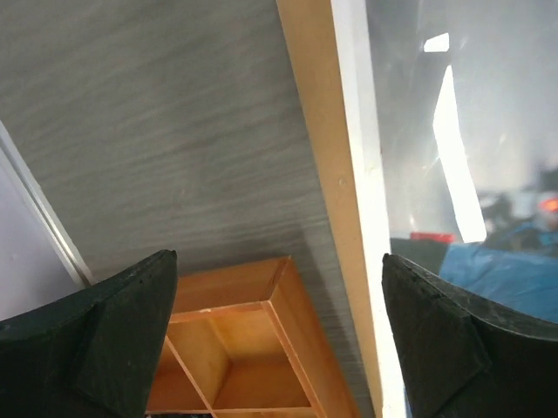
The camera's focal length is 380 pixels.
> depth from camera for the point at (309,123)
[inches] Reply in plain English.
The depth is 8.3 inches.
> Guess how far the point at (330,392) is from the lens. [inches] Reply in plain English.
10.3 inches or so.
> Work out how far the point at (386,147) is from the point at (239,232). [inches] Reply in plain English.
roughly 4.5 inches
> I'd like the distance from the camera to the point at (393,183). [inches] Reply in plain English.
Looks like 8.4 inches.
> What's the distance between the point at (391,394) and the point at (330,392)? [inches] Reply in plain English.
I'd say 2.2 inches.
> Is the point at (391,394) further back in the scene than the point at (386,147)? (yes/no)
yes
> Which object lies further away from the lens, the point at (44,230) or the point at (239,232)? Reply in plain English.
Probably the point at (44,230).
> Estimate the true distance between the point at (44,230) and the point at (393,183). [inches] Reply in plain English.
Roughly 11.2 inches.
